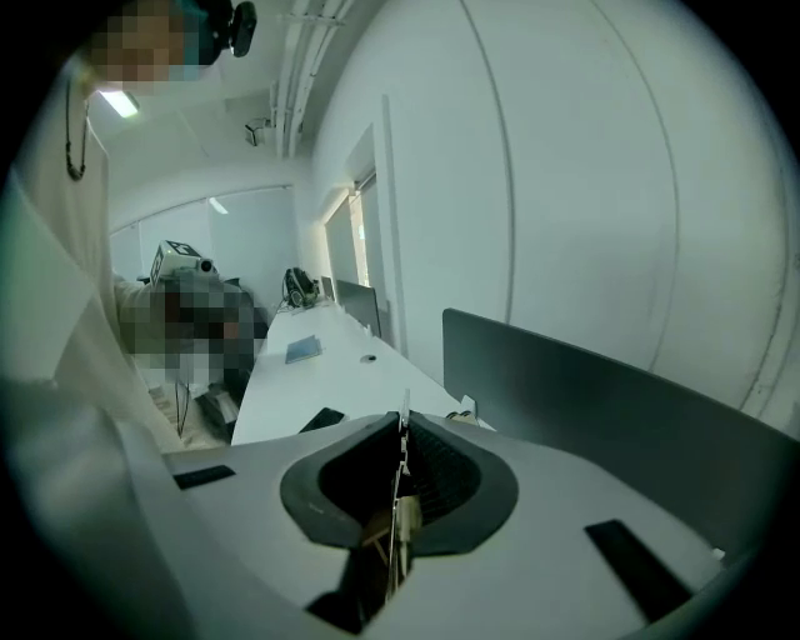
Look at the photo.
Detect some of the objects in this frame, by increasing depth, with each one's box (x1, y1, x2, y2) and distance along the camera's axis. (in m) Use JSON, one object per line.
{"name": "black smartphone", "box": [300, 408, 345, 432], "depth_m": 0.442}
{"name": "blue notebook", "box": [285, 335, 321, 364], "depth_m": 0.846}
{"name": "dark gray desk divider", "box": [336, 280, 382, 338], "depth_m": 0.987}

